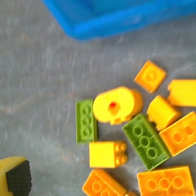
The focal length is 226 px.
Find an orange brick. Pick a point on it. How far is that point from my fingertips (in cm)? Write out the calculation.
Where the fingertips would meet: at (120, 167), depth ≈ 9.3 cm
Orange brick: at (166, 182), depth ≈ 26.3 cm
Ahead = object depth − fingertip depth = 26.3 − 9.3 = 17.0 cm
Right of the fingertips ≈ 5.4 cm
Down from the fingertips ≈ 8.2 cm
Distance = √(ahead² + right² + down²) = √(17.0² + 5.4² + 8.2²) = 19.6 cm
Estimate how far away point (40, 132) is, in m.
0.39
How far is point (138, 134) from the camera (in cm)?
29.0
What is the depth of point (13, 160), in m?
0.08
